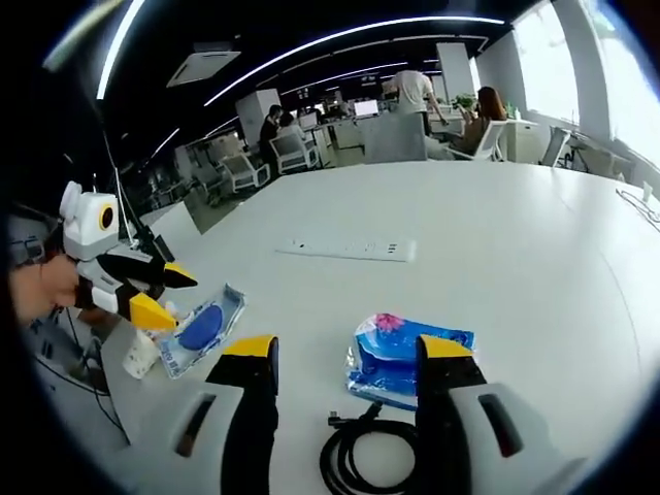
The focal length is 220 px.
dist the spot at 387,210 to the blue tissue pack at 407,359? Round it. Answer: 38 cm
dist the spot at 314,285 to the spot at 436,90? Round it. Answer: 610 cm
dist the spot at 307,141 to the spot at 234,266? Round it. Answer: 297 cm
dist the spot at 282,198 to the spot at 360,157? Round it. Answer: 387 cm
